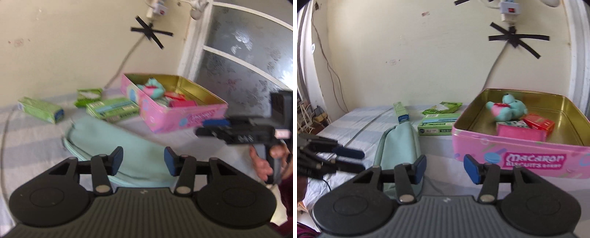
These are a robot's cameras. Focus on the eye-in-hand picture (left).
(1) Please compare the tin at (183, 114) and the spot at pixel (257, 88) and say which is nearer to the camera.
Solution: the tin at (183, 114)
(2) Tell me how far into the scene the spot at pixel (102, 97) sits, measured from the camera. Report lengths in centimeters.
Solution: 45.2 cm
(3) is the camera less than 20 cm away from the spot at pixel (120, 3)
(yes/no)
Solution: no
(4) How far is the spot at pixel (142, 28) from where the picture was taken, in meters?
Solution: 0.474 m
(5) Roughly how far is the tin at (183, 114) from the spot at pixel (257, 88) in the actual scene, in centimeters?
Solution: 43.0 cm
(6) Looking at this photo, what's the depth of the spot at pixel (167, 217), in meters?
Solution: 0.043 m
